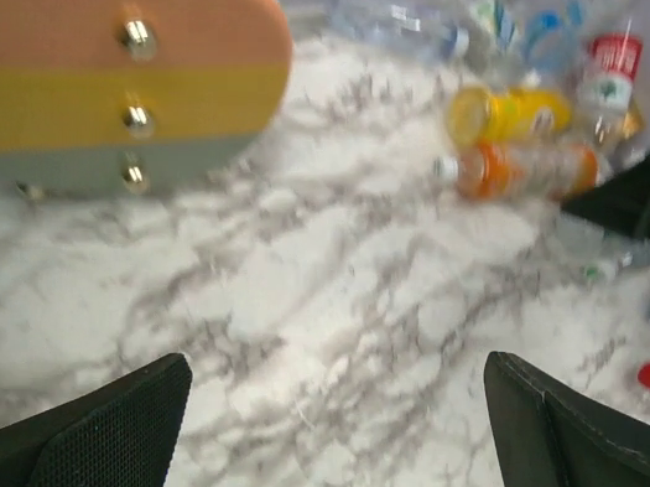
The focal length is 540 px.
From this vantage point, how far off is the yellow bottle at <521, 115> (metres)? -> Its depth is about 0.640 m.
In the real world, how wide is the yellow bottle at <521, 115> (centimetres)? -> Close to 5.4 cm.
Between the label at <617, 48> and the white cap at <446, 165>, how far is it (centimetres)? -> They're about 27.8 cm apart.
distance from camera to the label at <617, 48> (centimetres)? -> About 67.3 cm.
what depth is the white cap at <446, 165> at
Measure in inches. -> That's 24.8 in.
